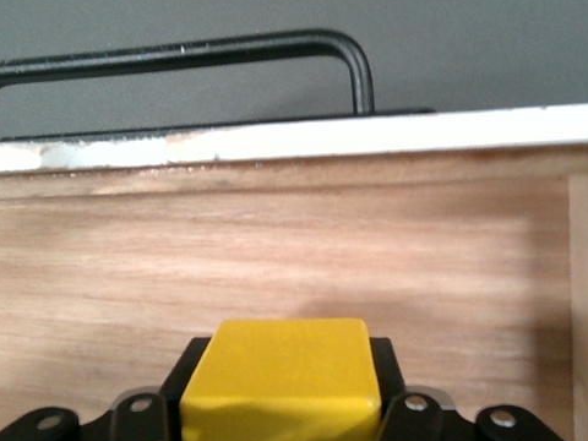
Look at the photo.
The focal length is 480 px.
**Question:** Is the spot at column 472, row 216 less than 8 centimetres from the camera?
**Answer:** nope

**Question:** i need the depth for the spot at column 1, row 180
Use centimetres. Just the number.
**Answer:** 17.0

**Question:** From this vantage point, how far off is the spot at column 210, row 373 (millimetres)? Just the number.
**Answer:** 125

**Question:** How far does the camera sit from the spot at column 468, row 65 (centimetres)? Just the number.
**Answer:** 27.8

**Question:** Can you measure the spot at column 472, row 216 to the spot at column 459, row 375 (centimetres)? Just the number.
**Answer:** 6.5

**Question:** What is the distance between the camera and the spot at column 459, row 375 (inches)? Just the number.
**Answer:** 7.5

